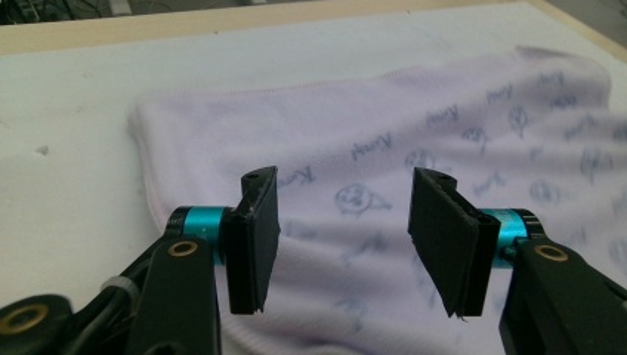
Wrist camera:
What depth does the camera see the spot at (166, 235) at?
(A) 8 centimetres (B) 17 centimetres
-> A
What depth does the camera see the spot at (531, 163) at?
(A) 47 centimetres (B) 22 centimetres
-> B
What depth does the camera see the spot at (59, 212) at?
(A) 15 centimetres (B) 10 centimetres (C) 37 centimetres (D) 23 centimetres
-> A
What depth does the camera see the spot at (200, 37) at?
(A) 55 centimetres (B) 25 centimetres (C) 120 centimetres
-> B
